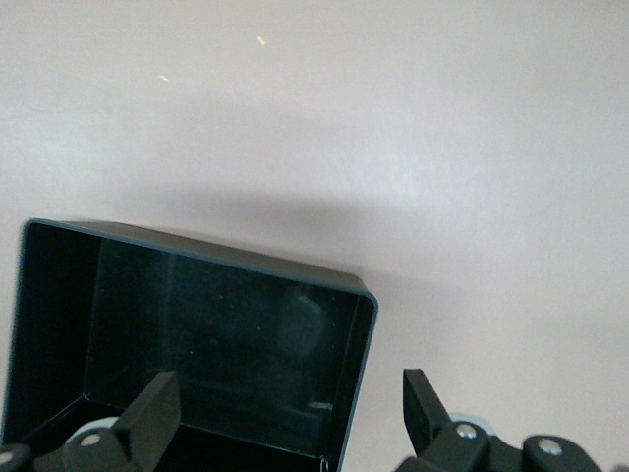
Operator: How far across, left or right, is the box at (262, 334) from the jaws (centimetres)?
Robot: left 5cm
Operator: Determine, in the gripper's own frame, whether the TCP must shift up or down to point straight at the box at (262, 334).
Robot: down
